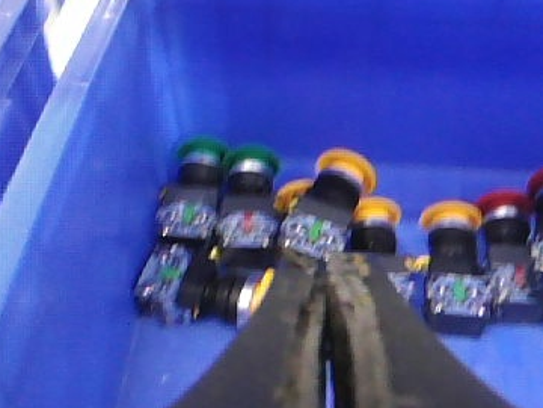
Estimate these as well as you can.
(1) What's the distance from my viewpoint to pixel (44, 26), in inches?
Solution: 16.2
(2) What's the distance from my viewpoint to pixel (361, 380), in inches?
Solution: 3.6
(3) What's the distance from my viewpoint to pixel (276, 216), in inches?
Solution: 18.0
